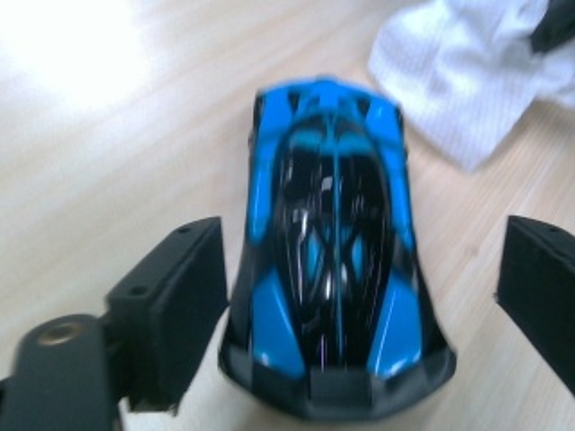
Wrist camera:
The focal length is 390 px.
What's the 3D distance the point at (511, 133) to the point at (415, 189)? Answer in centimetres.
Around 7.1 centimetres, point to point.

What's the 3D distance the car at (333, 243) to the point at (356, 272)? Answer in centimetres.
Around 1.2 centimetres, point to point.

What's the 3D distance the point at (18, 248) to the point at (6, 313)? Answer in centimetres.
Around 2.5 centimetres, point to point.

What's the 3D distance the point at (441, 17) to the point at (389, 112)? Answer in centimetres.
Around 6.2 centimetres, point to point.

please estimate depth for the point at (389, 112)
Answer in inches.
The camera is 6.8 inches from the point at (389, 112).

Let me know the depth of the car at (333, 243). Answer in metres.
I'd estimate 0.128 metres.

